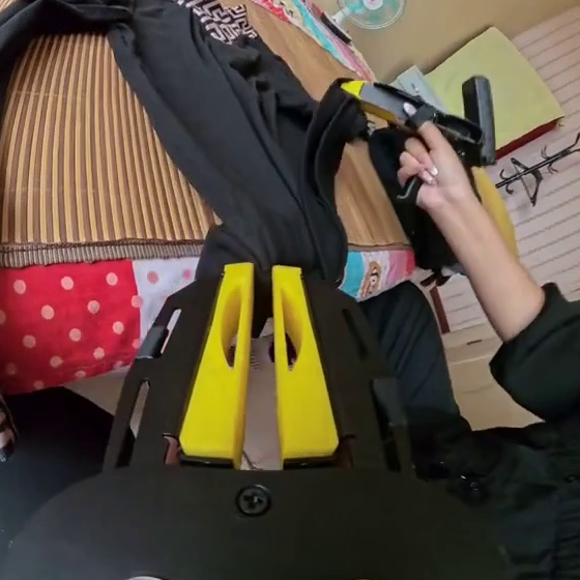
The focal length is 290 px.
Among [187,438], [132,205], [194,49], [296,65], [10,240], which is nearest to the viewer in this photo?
[187,438]

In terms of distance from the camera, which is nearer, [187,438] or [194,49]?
[187,438]

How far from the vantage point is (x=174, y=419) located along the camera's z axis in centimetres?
6.5

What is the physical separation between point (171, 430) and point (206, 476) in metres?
0.018

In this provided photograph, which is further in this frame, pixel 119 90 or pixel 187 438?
pixel 119 90

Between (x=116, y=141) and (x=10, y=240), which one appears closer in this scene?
(x=10, y=240)

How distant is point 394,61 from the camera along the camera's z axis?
5.675ft

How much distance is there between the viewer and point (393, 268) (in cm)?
52.8

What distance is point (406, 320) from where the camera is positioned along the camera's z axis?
1.848 ft

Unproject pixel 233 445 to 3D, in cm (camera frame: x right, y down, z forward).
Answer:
(-1.3, 3.7, 6.3)

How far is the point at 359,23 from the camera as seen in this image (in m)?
1.120

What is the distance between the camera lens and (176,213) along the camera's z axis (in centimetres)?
20.5

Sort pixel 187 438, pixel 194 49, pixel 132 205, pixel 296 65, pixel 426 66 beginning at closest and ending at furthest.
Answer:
pixel 187 438, pixel 132 205, pixel 194 49, pixel 296 65, pixel 426 66

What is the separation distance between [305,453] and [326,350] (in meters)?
0.032

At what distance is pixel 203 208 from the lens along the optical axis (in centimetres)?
22.6

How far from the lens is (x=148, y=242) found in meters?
0.182

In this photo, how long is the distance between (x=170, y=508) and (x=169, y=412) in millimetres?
26

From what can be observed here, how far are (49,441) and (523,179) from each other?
266.7 cm

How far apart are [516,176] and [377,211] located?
6.794ft

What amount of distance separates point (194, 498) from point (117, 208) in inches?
7.17

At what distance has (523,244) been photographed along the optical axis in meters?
1.951

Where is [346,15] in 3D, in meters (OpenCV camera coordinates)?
(0.328, -1.423, 1.104)

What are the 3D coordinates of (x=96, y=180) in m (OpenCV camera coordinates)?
(-0.131, -0.074, 0.164)
